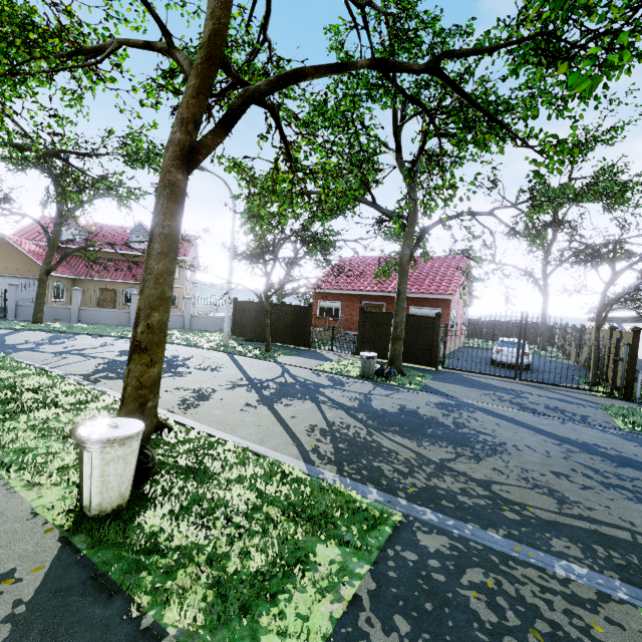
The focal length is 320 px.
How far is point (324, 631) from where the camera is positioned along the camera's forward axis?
2547mm

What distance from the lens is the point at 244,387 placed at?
977 cm

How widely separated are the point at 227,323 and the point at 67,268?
2169 cm

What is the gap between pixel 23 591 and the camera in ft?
8.68

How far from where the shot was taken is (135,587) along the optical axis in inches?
109

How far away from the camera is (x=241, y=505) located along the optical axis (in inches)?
157

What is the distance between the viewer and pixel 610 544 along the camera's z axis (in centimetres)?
399

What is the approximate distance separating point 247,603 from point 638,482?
690 cm

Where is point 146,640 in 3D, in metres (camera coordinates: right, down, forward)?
(-1.27, 2.34, 2.35)

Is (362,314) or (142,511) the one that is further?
(362,314)

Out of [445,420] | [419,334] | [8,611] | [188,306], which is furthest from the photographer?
[188,306]

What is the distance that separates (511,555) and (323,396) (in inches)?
243

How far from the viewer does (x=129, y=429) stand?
12.3 ft

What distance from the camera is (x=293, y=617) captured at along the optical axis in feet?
8.66

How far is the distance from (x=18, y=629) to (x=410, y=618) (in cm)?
301

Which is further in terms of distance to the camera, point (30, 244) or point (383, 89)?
point (30, 244)

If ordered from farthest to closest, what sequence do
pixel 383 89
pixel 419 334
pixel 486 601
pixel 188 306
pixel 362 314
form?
pixel 188 306, pixel 362 314, pixel 419 334, pixel 383 89, pixel 486 601

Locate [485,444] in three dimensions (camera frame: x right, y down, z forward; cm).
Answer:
(347, 262, 679)

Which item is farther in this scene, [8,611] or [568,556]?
[568,556]

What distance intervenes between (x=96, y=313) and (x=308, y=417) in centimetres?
2218

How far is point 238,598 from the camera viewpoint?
276cm

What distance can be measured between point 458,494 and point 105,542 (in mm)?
4567

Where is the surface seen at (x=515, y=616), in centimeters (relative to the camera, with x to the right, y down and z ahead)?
(172, 262, 285)
